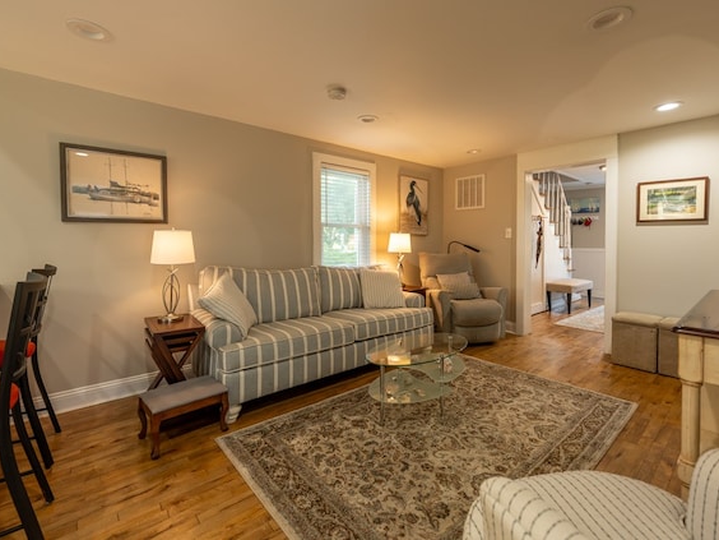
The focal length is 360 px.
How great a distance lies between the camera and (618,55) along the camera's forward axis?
224cm

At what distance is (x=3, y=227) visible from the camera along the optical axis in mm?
2362

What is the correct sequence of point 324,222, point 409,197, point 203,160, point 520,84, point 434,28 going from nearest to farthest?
1. point 434,28
2. point 520,84
3. point 203,160
4. point 324,222
5. point 409,197

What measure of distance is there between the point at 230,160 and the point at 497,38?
7.82 feet

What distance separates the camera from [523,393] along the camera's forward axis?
2857mm

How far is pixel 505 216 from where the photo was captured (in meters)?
4.77

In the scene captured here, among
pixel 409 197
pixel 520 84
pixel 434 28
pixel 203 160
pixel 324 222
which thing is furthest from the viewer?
pixel 409 197

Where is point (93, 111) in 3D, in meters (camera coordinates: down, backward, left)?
(-1.18, -2.65, 1.98)

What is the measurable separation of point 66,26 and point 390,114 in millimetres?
2253

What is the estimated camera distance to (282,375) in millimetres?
2666

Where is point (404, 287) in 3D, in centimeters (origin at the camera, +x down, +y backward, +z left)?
(22, -450, -56)

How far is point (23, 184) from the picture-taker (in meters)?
2.42

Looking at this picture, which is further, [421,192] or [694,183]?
[421,192]

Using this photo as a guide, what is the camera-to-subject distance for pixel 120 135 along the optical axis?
276cm

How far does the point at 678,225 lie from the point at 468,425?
301 centimetres

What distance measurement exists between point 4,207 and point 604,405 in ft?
14.5

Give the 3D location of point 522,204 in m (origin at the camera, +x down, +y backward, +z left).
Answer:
(-0.82, -4.55, -2.04)

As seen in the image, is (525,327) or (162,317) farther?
(525,327)

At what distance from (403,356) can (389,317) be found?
0.96 meters

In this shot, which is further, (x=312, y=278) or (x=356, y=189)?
(x=356, y=189)

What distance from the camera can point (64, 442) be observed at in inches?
85.9

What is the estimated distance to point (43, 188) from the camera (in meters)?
2.49

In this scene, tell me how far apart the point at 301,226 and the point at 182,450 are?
2.37m
